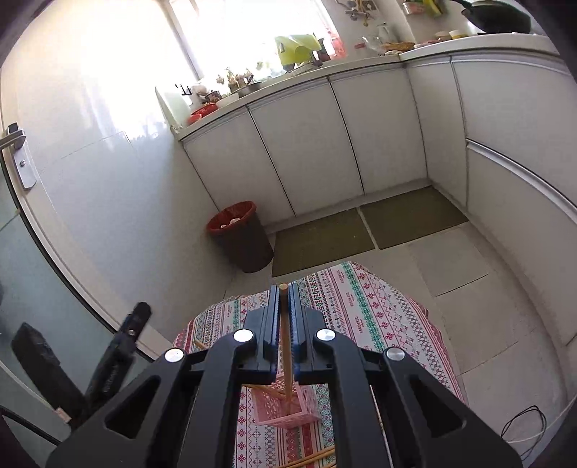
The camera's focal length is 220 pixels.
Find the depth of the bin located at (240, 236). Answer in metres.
0.985 metres
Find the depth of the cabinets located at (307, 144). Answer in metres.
0.991 metres
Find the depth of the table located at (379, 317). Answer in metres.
0.401 metres
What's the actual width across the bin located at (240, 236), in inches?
9.3 inches
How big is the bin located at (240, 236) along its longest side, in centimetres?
36.8 centimetres
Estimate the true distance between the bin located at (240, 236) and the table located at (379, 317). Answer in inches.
28.4 inches
